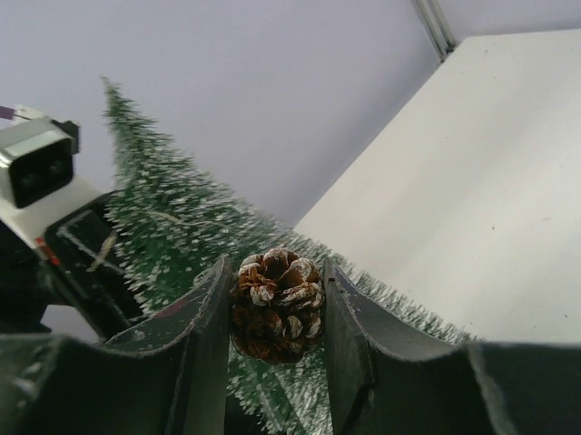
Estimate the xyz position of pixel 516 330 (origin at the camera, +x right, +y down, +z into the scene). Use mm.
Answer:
(231, 113, 361)

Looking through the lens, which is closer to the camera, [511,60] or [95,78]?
[95,78]

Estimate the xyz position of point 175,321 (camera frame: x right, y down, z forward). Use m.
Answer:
(-0.027, 0.024, 0.084)

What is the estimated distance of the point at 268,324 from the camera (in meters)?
0.118

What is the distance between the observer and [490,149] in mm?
514

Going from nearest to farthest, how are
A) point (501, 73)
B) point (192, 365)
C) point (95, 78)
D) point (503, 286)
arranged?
point (192, 365) < point (503, 286) < point (95, 78) < point (501, 73)

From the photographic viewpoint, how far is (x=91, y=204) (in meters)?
0.228

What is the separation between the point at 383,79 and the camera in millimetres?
757

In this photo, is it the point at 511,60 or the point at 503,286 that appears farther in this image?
the point at 511,60

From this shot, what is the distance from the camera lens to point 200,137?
64.8 cm

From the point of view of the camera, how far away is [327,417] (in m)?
0.171

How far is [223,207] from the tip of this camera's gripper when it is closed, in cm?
5.2

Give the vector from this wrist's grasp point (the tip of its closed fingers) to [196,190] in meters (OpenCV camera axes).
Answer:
(-0.044, -0.035, 0.032)

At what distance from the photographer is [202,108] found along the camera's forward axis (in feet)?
2.072

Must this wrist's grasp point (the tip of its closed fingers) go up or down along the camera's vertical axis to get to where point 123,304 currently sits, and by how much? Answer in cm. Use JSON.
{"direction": "down", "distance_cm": 3.5}

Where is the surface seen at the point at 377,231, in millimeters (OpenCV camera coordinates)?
(137, 17, 563)

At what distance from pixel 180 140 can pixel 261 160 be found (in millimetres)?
162

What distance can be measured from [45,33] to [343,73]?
1.654 ft

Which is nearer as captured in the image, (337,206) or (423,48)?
(337,206)

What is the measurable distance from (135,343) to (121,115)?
0.511 feet

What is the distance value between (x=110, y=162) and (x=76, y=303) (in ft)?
1.417

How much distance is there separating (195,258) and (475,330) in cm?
34.2

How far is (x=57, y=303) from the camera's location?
11.20 inches

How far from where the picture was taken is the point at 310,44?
0.667 meters

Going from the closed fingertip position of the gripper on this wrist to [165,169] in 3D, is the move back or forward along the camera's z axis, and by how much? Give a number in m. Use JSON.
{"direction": "forward", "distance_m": 0.031}

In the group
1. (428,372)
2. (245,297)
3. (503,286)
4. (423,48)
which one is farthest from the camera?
(423,48)

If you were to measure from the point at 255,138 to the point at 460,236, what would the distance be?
0.411m
